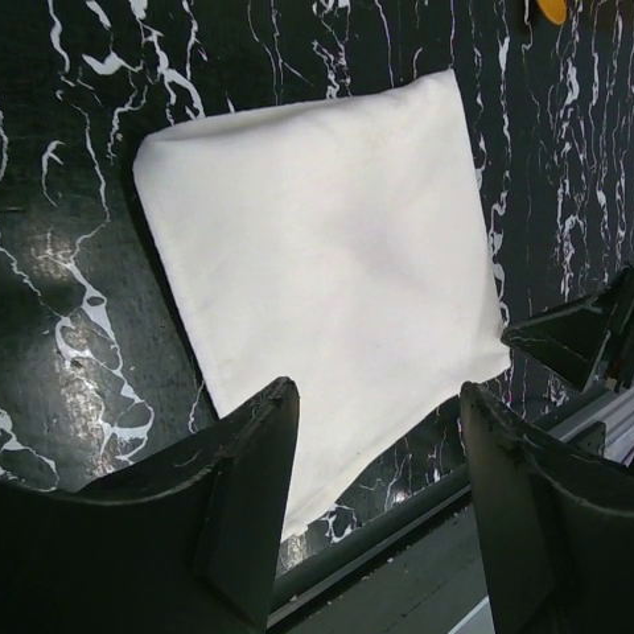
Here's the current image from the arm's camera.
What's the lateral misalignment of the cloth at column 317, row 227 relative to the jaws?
Something like 0.043 m left.

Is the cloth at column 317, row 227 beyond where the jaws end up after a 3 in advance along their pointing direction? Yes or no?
Yes.

